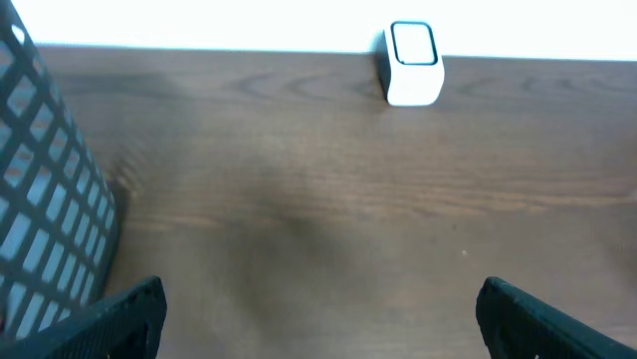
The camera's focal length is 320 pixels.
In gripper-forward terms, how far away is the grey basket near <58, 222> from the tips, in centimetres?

It's 12.7 centimetres.

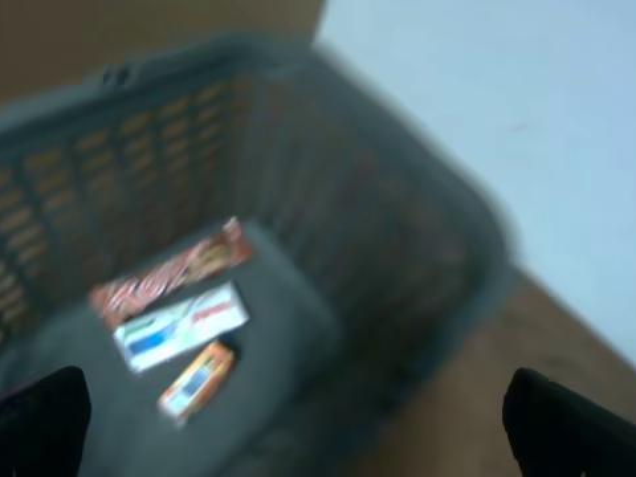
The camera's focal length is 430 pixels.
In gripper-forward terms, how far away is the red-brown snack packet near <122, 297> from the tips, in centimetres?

It's 30.9 centimetres.

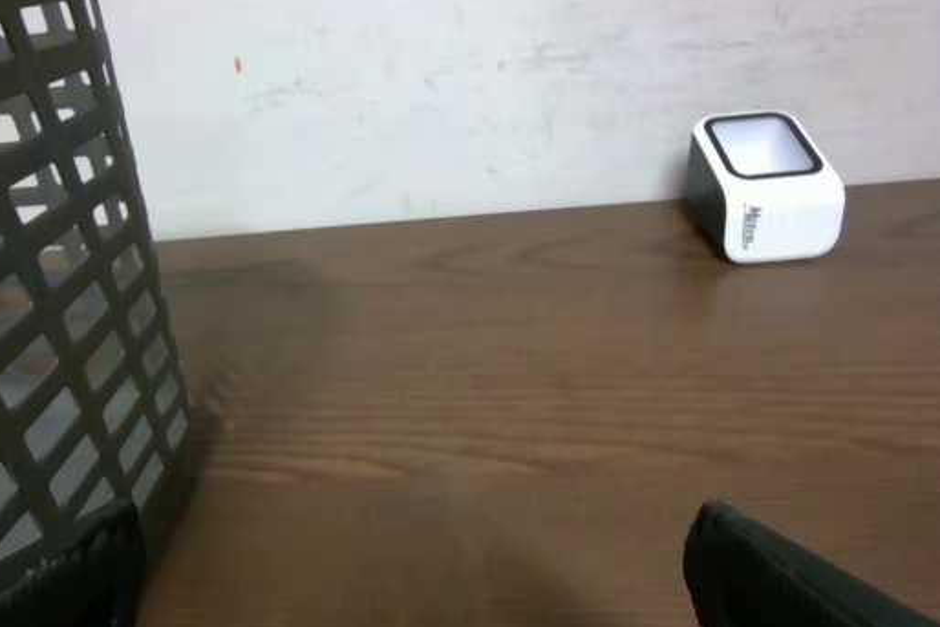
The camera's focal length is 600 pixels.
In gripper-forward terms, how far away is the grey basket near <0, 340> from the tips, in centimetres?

It's 8.7 centimetres.

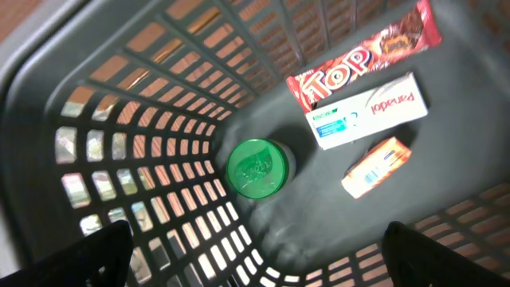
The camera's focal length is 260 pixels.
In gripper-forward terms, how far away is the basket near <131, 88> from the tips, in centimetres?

It's 13.8 centimetres.

